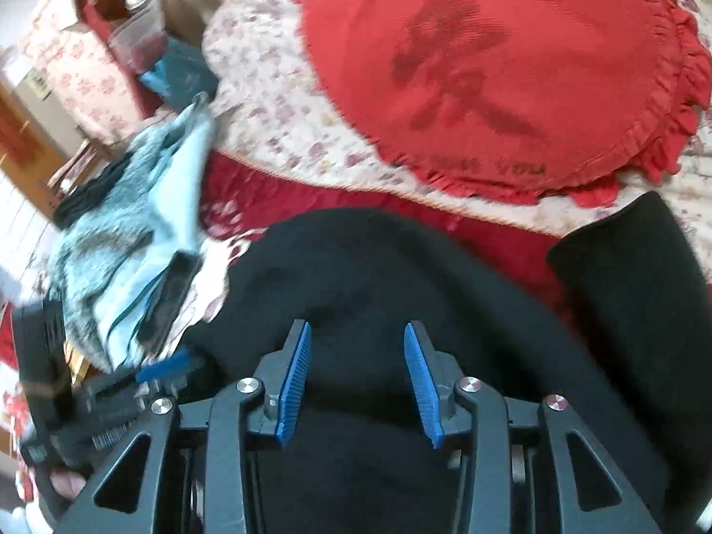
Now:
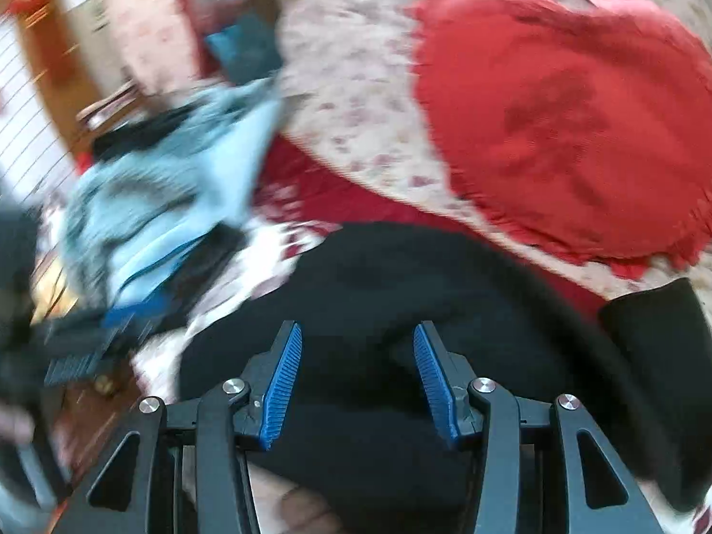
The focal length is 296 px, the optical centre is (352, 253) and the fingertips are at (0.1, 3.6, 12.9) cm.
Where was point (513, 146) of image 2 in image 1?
[412, 96]
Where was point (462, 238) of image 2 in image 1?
[381, 210]
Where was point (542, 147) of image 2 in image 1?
[441, 87]
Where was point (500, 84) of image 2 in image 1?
[377, 36]
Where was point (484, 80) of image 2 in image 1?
[361, 38]
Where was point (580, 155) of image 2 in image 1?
[485, 82]
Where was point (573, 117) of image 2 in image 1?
[463, 42]
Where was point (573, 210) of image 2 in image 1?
[501, 145]
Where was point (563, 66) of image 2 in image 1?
out of view
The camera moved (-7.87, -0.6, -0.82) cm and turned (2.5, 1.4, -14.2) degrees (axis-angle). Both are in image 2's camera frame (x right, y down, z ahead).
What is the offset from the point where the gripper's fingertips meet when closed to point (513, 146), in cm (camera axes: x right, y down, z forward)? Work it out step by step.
In image 1: (412, 96)
Lens distortion: too large to triangulate
Depth ≈ 24.1 cm
Right of the camera ≈ 15.5 cm
Down from the camera ≈ -10.3 cm
Offset = (right, down, depth) − fingertips = (15.5, -10.3, 24.1) − (0.1, 3.6, 12.9) = (15.4, -13.9, 11.2) cm
Between the fingers? no
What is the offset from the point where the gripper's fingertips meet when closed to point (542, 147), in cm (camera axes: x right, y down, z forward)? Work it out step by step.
In image 1: (441, 87)
Lens distortion: too large to triangulate
Depth ≈ 21.8 cm
Right of the camera ≈ 17.4 cm
Down from the camera ≈ -9.7 cm
Offset = (right, down, depth) − fingertips = (17.4, -9.7, 21.8) − (0.1, 3.6, 12.9) = (17.3, -13.3, 8.9) cm
Between the fingers? no
